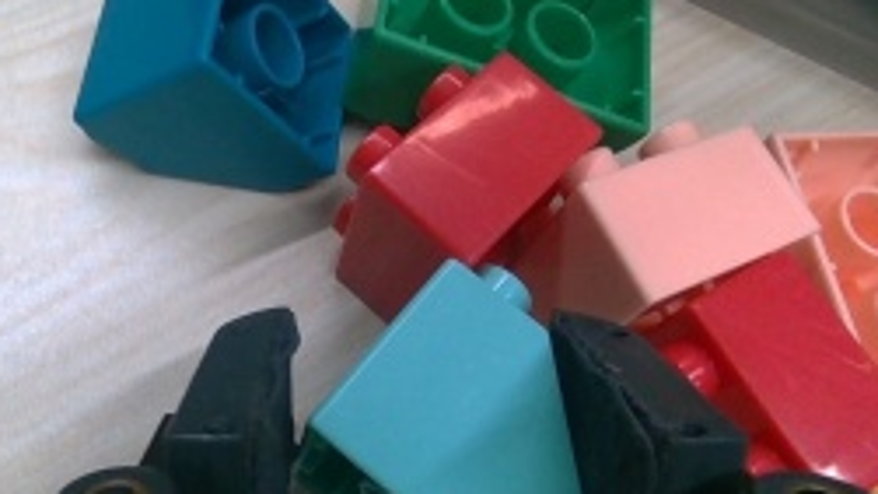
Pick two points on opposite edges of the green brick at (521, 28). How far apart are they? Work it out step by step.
Physical size ≈ 4.8 cm
Edge pixels: (365, 13), (647, 41)
Size in pixels = √((647 - 365)² + (41 - 13)²) = 283 px
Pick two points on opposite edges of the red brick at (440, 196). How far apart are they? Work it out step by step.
Physical size ≈ 4.3 cm
Edge pixels: (350, 288), (548, 89)
Size in pixels = √((548 - 350)² + (288 - 89)²) = 281 px
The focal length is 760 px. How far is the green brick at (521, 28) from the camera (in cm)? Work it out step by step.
Distance = focal length · physical size / size in pixels = 760 · 4.8 / 283 = 12.9 cm
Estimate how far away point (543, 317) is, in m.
0.118
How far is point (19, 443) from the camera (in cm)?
11.3
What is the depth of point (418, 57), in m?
0.119
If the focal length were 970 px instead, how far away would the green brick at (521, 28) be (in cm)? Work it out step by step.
Distance = focal length · physical size / size in pixels = 970 · 4.8 / 283 = 16.5 cm
